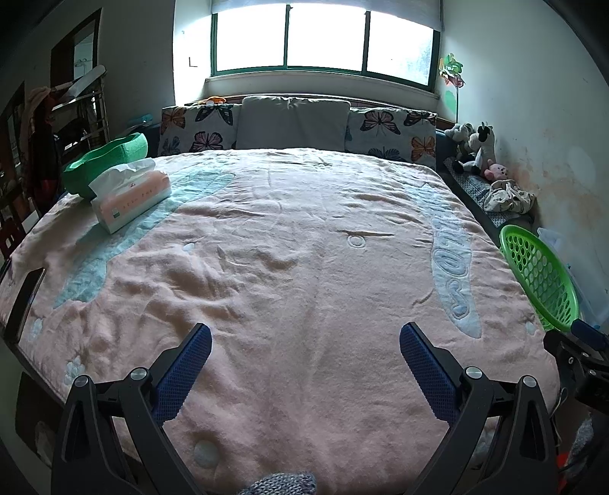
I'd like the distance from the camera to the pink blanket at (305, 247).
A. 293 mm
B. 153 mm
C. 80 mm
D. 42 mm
A
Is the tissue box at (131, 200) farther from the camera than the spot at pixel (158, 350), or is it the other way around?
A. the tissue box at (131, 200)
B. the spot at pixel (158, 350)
A
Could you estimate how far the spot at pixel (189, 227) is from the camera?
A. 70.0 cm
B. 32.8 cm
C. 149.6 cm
B
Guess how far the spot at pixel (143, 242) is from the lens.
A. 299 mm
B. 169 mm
A
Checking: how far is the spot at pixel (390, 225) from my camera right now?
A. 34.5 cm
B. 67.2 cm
A
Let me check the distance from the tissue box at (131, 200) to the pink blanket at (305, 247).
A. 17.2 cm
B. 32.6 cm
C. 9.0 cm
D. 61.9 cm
B
